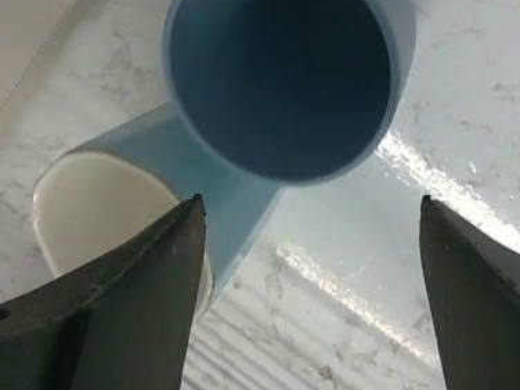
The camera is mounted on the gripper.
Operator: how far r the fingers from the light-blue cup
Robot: 12.2 centimetres
